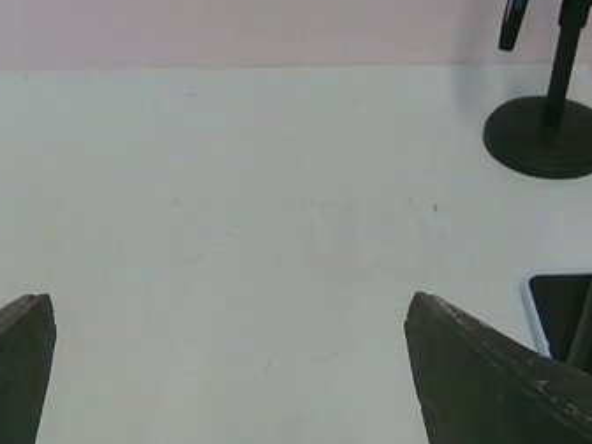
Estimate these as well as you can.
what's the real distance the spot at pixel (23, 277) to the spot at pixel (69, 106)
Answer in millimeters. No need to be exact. 260
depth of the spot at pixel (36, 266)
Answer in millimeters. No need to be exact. 568
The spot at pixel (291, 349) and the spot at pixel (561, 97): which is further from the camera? spot at pixel (561, 97)
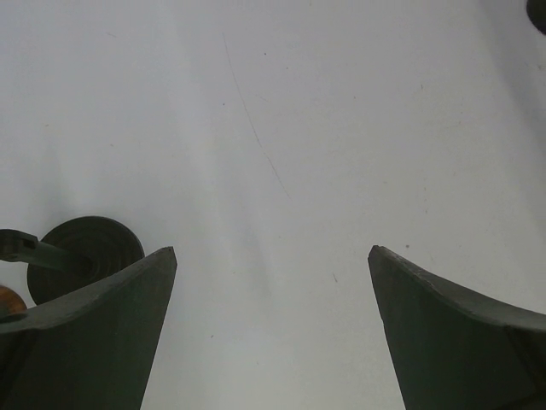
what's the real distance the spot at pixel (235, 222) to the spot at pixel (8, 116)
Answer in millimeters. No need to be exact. 291
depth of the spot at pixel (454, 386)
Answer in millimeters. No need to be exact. 79
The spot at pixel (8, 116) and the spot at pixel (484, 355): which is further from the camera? spot at pixel (8, 116)
